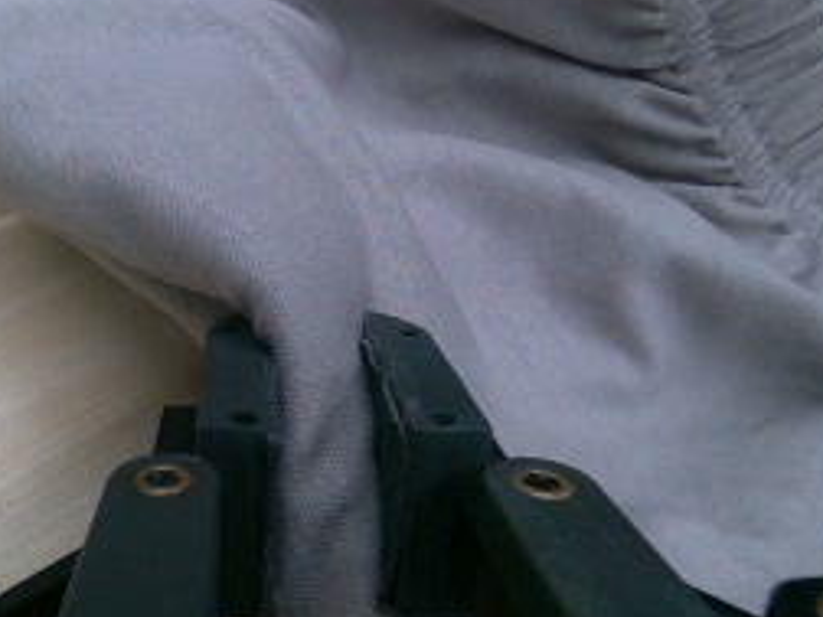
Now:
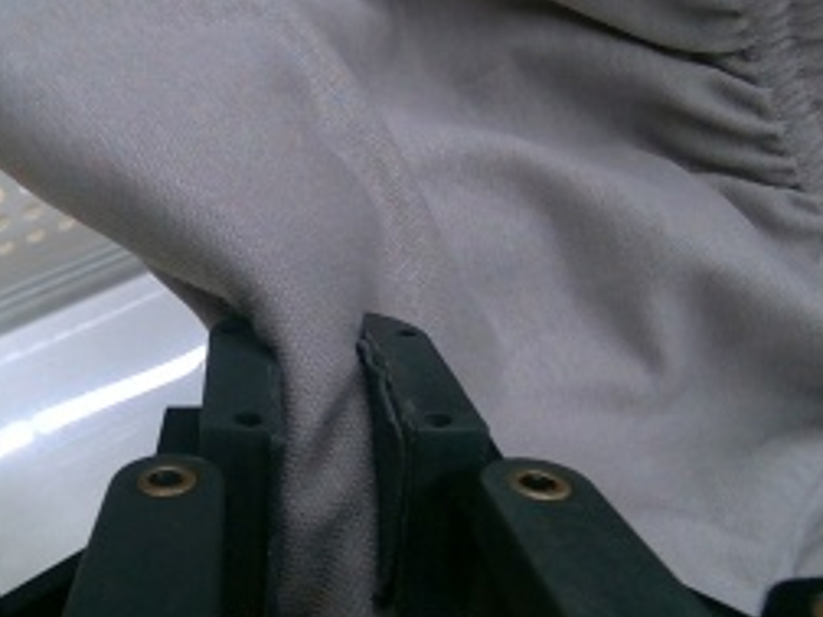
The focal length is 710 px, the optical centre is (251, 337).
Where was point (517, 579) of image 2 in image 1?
on the gripper
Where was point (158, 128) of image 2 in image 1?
moved
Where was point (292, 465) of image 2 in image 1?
moved
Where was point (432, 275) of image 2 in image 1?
moved
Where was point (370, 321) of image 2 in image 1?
moved
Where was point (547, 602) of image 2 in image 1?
on the gripper
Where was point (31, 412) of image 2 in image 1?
out of view
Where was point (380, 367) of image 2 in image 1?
on the gripper
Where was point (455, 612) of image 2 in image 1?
on the gripper
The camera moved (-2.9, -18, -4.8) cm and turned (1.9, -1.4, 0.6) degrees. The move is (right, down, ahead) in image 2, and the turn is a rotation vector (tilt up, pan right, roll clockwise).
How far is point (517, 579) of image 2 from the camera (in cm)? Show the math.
In image 1: it moves with the camera, so can't triangulate
Depth ≈ 6.2 cm
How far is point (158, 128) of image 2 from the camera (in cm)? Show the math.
In image 1: it moved, so can't triangulate
Depth ≈ 10.0 cm
